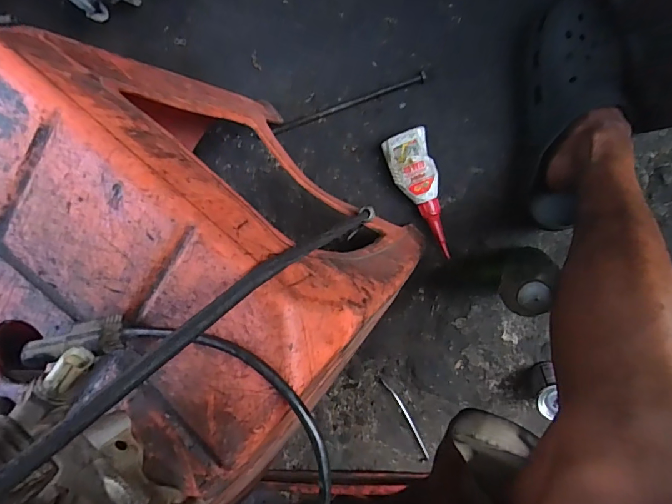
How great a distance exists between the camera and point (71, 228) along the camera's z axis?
0.228m

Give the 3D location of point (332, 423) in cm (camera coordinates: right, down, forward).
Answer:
(-0.4, 27.7, 68.8)

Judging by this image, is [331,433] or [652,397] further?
[331,433]

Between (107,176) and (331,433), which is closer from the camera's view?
(107,176)

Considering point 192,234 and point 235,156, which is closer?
point 192,234

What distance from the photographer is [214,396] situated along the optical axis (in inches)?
8.61

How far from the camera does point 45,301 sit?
0.246m

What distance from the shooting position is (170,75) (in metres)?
0.406

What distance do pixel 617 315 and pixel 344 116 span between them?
0.458m

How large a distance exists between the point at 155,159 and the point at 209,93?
0.260 m

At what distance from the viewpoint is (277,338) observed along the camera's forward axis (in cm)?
20.5

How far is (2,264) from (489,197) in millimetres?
540

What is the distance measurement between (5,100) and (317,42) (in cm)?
50.3

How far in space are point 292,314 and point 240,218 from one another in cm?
6.4

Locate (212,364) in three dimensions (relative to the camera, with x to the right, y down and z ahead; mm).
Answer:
(-61, 56, 218)

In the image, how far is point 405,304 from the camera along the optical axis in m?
0.644

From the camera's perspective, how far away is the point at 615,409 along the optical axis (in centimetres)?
24.3

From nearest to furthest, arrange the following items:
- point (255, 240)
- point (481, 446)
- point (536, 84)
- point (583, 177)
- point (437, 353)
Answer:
point (255, 240) → point (481, 446) → point (583, 177) → point (536, 84) → point (437, 353)

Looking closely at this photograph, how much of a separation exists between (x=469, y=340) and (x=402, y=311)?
0.106 m

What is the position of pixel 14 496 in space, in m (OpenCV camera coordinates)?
(-0.112, 0.086, 0.156)

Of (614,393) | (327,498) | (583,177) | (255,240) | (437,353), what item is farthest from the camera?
(437,353)

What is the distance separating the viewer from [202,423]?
222 millimetres

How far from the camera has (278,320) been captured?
0.670 ft
